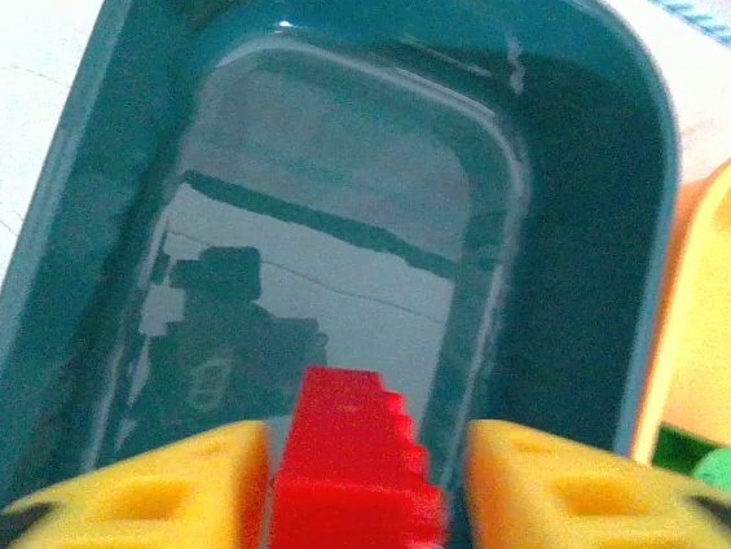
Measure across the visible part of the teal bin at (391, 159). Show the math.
Actual span ≈ 17.1 cm
Opposite edges: (20, 236), (666, 236)
Span in the image = 666 - 20 = 646 px
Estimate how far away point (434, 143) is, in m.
0.202
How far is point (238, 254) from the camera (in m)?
0.180
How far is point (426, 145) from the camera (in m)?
0.201
